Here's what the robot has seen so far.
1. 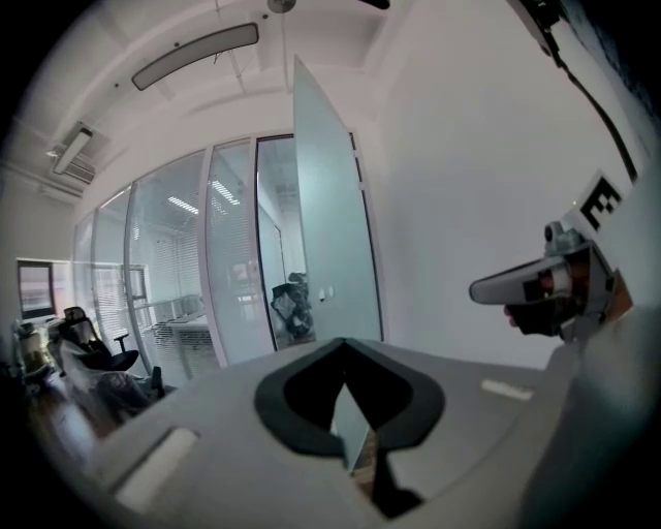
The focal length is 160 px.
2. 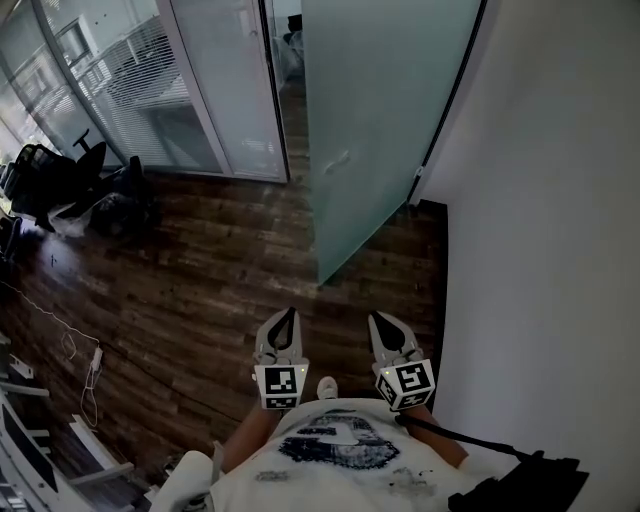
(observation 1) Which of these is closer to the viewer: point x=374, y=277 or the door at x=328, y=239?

The door at x=328, y=239.

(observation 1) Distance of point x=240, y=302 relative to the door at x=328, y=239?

0.876 m.

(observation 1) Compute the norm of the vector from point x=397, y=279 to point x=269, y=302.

0.973 m.

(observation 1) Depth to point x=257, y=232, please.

1.047 m.

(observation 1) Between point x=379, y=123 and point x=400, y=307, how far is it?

1.704 m.

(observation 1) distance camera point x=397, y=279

1.159 m.

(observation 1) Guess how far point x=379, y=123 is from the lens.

1.180 m.

